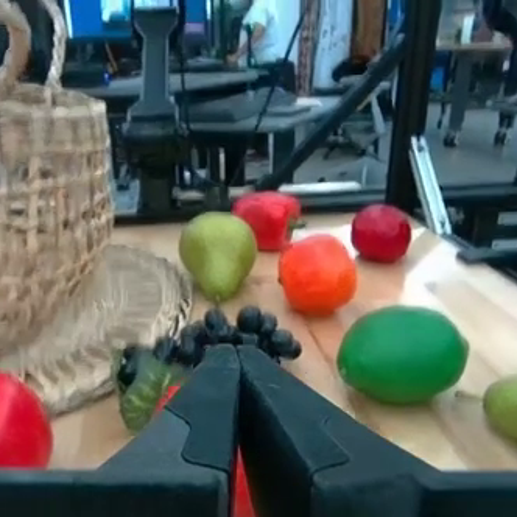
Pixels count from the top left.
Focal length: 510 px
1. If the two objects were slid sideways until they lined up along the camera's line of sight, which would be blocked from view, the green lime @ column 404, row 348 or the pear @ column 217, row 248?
The pear.
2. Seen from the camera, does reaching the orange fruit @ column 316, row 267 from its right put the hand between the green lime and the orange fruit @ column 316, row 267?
Yes.
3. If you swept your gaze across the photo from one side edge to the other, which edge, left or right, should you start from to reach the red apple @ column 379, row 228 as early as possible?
Right.
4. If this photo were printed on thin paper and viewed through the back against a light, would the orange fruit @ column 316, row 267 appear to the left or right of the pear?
Left.
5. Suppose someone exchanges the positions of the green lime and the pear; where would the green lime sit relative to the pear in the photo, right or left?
Left.
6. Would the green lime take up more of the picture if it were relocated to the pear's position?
No.
